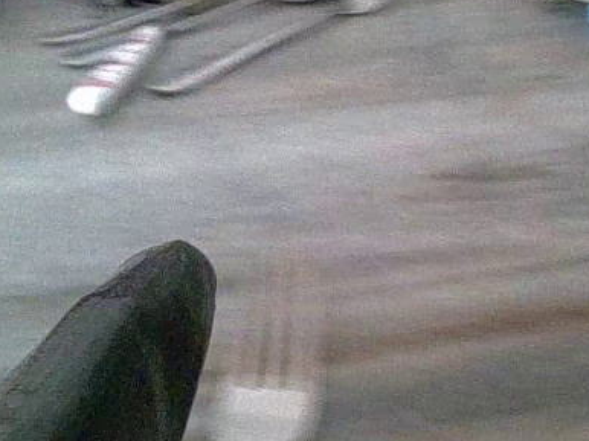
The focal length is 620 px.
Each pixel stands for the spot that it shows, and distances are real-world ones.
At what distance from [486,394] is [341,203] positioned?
0.089 m

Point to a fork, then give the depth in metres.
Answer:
(255, 432), 0.150 metres

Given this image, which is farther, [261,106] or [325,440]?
[261,106]

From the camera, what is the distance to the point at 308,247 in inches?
7.91

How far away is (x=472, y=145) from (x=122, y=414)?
198 mm

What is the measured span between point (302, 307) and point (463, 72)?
0.533ft

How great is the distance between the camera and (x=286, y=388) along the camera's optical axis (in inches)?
6.28

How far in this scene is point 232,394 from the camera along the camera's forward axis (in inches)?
6.28

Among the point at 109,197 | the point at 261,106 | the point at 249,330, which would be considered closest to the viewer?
the point at 249,330

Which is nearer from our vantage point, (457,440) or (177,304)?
(177,304)

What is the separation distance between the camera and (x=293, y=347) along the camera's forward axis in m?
0.169

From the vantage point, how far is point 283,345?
17.0 centimetres

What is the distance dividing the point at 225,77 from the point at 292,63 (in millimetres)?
33

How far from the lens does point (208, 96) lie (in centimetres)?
28.4

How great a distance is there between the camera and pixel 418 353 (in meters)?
0.164

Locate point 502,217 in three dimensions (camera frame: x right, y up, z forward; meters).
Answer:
(0.071, 0.001, 0.204)

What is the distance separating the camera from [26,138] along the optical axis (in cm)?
26.7

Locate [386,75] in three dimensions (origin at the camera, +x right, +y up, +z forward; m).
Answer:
(0.044, 0.068, 0.289)
